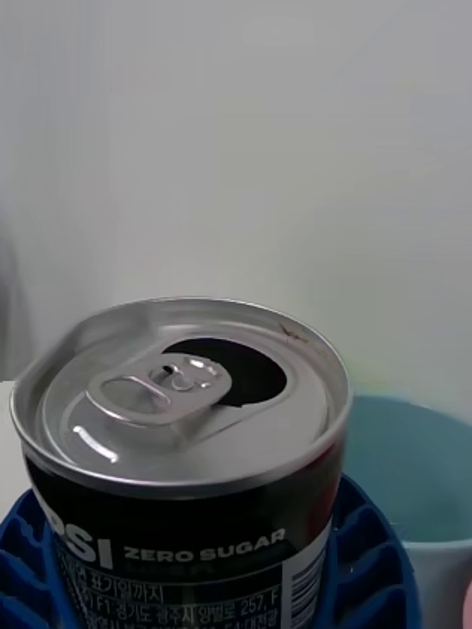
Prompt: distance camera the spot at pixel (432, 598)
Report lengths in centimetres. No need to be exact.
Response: 30 centimetres

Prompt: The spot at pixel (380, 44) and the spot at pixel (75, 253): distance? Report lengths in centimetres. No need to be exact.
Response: 81 centimetres

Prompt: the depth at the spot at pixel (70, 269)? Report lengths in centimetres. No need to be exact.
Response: 115 centimetres

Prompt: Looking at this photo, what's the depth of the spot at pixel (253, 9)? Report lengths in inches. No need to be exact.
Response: 21 inches

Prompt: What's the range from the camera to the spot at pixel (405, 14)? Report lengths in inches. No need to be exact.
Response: 16 inches

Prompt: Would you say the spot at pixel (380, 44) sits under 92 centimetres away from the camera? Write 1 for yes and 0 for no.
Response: 1

